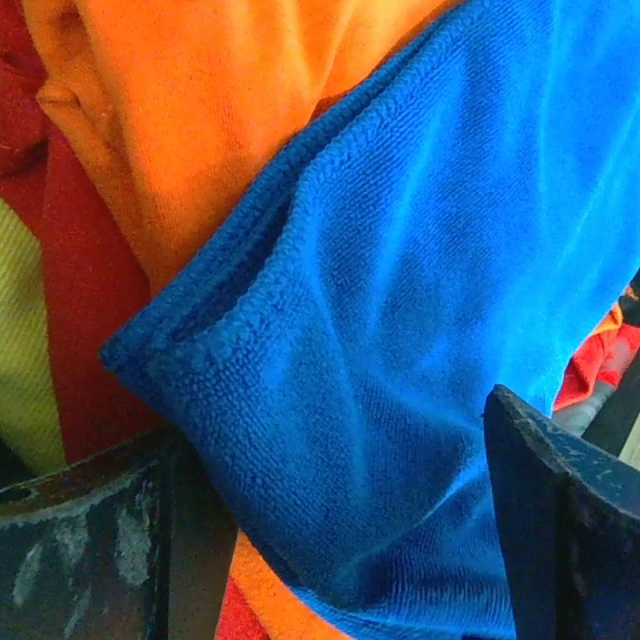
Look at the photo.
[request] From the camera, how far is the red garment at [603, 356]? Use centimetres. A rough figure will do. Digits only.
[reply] 28
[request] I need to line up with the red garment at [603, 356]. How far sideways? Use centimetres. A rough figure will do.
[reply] 11 right
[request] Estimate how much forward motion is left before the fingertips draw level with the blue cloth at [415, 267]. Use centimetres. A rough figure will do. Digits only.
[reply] 3
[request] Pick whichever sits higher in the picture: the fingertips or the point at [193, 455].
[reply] the fingertips
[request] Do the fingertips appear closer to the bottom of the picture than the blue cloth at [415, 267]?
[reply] yes
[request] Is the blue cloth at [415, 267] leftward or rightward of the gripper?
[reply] right
